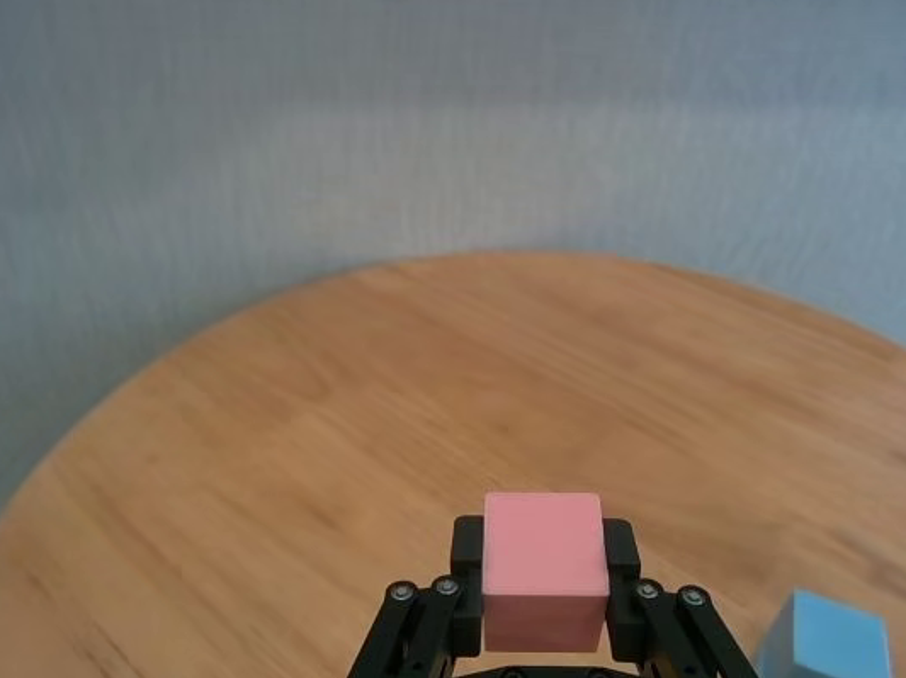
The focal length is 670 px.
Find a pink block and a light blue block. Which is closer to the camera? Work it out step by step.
Pink block: pixel (544, 553), depth ≈ 16.3 cm
Light blue block: pixel (823, 655), depth ≈ 21.2 cm
Comparison: 16.3 < 21.2
Answer: pink block
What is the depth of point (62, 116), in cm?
38.4
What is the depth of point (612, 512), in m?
0.33
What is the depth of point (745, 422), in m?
0.40
